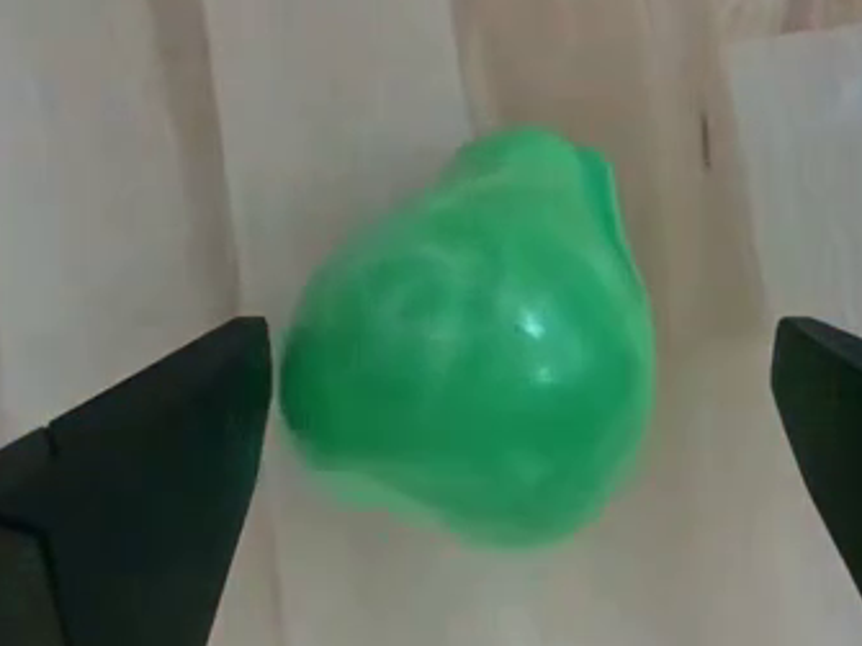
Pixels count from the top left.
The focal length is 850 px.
the round green vegetable at (467, 359) width: 43 mm
